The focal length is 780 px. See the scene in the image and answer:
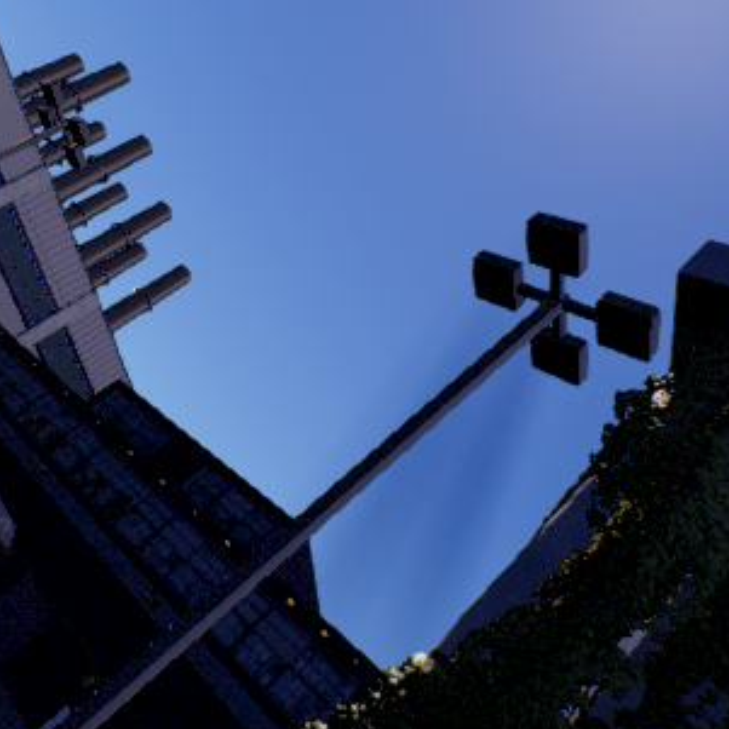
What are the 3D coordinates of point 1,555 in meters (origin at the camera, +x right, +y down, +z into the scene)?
(-9.94, 5.16, 20.47)

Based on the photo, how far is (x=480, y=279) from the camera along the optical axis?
11345mm

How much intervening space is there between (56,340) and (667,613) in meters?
39.3

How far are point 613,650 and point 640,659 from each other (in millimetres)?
625

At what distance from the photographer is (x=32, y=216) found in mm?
36902

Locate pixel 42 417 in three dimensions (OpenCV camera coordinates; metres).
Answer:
(-10.66, 1.74, 24.44)

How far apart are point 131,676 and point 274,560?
173cm

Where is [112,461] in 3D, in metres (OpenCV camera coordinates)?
(-7.60, 2.82, 22.68)

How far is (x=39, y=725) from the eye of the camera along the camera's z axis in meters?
19.0

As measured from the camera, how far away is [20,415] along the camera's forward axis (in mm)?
24657

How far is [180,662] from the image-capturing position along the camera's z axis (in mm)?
17760

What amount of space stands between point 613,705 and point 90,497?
57.4 feet

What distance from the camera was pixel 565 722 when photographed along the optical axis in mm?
6604

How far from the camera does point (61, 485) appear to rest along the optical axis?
21951 millimetres

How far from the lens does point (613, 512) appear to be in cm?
794

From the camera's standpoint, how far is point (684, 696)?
7248 millimetres
